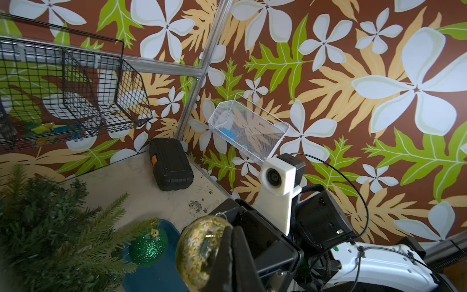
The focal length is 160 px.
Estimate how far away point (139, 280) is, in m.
0.427
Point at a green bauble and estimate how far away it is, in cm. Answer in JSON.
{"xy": [148, 247], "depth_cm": 25.2}
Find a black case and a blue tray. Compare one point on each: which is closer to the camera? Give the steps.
Black case: at (172, 171), depth: about 65.5 cm
Blue tray: at (156, 278), depth: about 44.8 cm
Depths: 44.8 < 65.5
Closer to the camera: blue tray
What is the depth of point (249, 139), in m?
0.728
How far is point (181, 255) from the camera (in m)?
0.125
